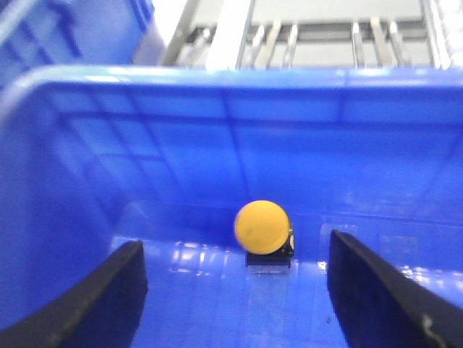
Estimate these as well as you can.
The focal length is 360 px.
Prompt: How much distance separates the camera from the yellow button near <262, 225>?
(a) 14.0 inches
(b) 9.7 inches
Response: (b)

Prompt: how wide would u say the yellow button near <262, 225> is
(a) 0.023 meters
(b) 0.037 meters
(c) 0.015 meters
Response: (b)

